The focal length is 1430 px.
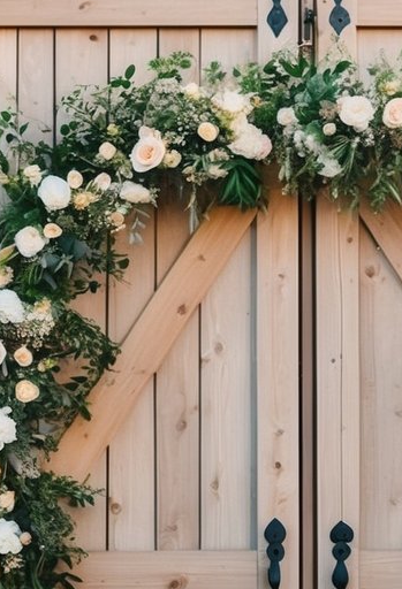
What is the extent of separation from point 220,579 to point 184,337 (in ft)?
2.31

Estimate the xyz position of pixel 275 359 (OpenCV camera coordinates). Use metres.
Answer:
(0.21, 0.19, 4.07)

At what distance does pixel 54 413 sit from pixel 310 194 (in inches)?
37.4

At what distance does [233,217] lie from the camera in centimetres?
415

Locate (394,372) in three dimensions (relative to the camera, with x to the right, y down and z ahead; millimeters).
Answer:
(557, 222, 4088)

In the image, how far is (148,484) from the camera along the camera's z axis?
408 cm

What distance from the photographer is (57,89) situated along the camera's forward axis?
4226 mm

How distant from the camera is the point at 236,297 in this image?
414cm

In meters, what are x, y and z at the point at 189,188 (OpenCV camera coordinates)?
(-0.03, -0.30, 4.16)

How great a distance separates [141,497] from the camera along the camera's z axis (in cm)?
408

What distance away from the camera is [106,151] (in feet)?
13.0

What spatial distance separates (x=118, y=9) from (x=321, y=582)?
174 centimetres

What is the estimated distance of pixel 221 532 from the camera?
405cm

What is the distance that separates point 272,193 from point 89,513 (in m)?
1.06

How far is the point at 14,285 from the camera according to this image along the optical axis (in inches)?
155

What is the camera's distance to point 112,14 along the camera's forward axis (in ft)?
13.8

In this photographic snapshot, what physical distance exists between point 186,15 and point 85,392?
1.12 m

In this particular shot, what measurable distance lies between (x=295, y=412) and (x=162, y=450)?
40 cm
